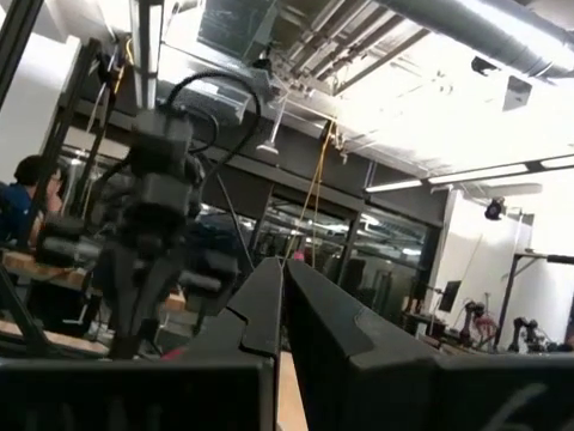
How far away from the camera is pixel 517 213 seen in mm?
4901

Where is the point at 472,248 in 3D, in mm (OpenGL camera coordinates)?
(2223, -395, -4898)

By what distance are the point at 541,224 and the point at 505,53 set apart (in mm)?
2894

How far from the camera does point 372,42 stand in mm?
3020

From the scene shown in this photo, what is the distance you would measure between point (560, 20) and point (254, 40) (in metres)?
2.004

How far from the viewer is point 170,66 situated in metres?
3.539

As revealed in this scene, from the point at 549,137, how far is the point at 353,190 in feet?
6.578

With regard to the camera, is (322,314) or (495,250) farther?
(495,250)

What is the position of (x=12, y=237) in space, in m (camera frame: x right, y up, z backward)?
(-1.332, -0.108, -1.778)

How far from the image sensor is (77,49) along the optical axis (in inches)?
142.42

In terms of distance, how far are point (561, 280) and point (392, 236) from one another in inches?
67.99

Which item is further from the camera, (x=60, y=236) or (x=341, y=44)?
(x=341, y=44)

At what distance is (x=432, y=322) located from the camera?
384.7 cm

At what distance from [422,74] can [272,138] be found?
173.3cm

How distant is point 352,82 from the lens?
353.3 cm

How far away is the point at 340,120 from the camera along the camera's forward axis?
421.2cm

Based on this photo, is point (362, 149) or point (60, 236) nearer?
point (60, 236)

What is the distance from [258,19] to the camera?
2.791 m

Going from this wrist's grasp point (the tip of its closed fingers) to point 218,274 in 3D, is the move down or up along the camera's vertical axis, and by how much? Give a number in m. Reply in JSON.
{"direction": "down", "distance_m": 0.040}

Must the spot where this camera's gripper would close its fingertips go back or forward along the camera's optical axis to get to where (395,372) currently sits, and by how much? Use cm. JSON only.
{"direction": "back", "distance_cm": 6.0}

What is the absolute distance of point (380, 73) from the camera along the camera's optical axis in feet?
11.081

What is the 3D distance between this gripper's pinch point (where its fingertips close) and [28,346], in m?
0.752

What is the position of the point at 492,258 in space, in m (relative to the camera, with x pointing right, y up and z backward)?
(2.405, -0.501, -4.816)

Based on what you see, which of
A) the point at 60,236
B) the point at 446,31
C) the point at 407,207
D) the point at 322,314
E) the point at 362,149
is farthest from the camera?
the point at 407,207

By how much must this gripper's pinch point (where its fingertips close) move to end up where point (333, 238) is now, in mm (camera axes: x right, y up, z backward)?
(535, -260, -4634)

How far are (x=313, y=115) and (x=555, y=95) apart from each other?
7.150 ft

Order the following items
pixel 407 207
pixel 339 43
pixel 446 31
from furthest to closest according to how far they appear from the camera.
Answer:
pixel 407 207
pixel 339 43
pixel 446 31
